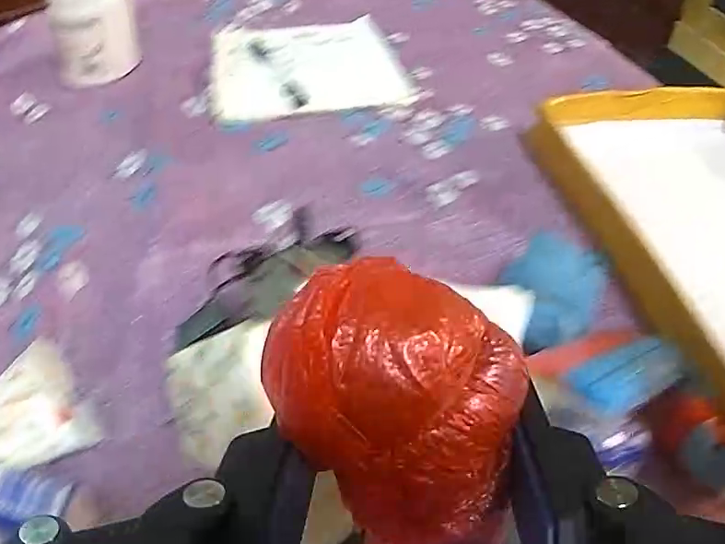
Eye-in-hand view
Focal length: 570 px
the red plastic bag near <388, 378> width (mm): 38
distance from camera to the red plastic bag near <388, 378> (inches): 3
